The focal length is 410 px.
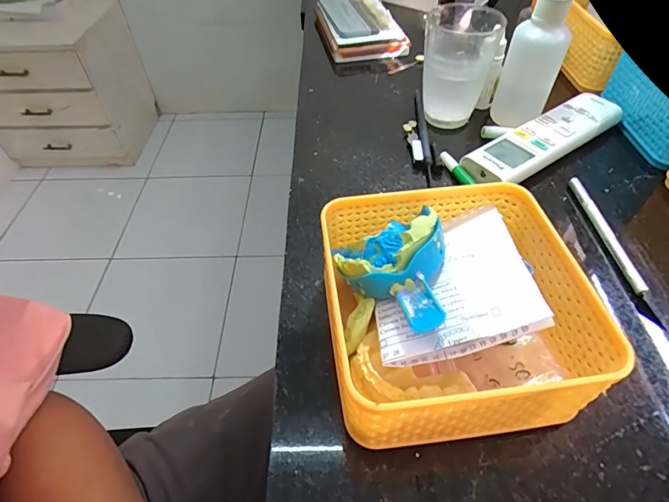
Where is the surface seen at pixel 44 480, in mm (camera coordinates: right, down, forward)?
(-166, 131, 235)

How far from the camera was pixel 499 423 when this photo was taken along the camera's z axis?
0.208 m

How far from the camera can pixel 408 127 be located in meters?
0.402

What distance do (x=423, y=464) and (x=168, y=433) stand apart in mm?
375

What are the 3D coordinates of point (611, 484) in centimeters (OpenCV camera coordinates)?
(13.9, 11.7, 20.6)

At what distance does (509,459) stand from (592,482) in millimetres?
40

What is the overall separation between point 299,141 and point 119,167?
1.578 meters

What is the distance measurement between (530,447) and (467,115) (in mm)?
302

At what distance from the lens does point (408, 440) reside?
0.208 meters

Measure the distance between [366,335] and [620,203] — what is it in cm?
25.8

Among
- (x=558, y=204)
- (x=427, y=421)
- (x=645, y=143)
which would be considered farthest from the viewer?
(x=645, y=143)

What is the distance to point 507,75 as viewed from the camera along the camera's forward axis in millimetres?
378

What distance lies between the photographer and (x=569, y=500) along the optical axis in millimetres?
202

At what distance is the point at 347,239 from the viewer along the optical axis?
10.96 inches

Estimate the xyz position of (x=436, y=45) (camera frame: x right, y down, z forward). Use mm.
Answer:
(93, -188, 376)

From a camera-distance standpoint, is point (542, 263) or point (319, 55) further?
point (319, 55)

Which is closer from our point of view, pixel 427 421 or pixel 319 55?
pixel 427 421

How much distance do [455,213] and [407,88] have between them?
24.5 cm

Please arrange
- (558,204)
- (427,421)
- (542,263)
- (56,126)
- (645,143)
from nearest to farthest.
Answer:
(427,421) → (542,263) → (558,204) → (645,143) → (56,126)

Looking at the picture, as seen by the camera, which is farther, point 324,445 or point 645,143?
point 645,143

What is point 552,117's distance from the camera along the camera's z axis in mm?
382

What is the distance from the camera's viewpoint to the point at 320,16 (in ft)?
1.854

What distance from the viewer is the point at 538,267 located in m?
0.247
